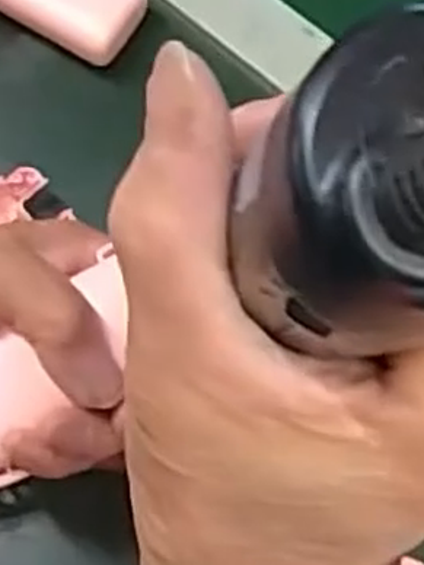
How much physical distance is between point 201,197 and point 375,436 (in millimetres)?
48

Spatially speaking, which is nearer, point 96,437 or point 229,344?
point 229,344

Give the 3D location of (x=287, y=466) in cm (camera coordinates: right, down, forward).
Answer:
(1.3, 3.1, 17.5)

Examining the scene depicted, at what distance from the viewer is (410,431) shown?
16.5cm

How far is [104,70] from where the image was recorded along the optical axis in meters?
0.486

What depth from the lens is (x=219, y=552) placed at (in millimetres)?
192

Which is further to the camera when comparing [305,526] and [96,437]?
[96,437]

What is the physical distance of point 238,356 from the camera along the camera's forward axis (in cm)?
16.7

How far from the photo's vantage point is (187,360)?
6.66 inches

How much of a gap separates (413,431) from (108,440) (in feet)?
0.607

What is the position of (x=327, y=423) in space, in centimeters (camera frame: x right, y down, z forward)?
(1.9, 2.3, 17.0)

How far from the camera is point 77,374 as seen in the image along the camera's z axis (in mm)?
328

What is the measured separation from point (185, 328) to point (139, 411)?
2.3cm

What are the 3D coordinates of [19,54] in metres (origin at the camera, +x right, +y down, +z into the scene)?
(-0.096, -0.113, 0.489)

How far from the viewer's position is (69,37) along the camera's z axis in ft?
1.572

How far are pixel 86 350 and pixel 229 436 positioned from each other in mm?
157

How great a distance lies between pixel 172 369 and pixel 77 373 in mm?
161

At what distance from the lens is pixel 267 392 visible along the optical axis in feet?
0.557

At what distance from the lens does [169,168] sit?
15.6 centimetres

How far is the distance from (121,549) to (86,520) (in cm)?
1.8
